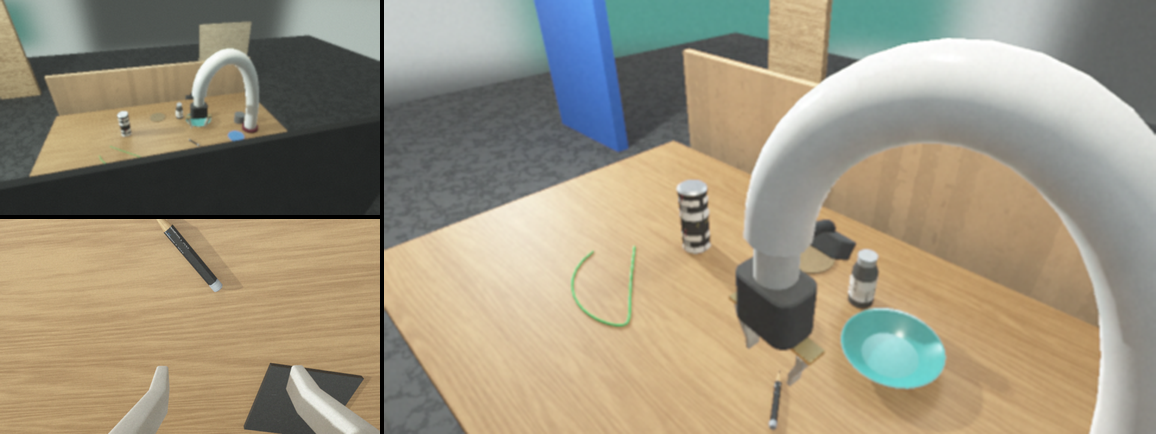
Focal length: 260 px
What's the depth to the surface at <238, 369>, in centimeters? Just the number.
28.7
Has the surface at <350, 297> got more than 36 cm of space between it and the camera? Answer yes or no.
No.
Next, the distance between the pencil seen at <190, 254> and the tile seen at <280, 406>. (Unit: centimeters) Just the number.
21.3
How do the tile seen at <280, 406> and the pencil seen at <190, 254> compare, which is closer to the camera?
pencil
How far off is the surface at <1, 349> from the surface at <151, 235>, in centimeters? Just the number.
20.8
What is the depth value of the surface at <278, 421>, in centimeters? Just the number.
32.3
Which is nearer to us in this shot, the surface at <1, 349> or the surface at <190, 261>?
surface at <190, 261>
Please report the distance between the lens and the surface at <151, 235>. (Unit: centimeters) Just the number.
21.3
